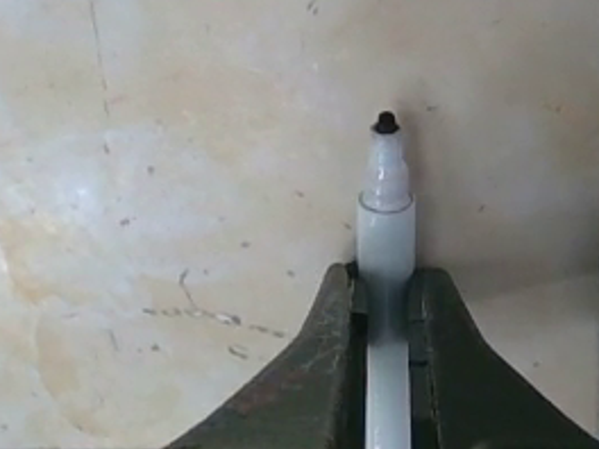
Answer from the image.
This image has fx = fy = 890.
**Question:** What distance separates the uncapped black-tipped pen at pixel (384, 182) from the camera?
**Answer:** 14 cm

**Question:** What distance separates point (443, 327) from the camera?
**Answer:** 11 cm

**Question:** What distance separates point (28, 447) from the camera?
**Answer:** 20 cm

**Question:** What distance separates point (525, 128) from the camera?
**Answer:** 13 cm

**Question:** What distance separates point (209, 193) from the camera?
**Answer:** 15 cm

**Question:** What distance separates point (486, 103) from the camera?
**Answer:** 13 cm

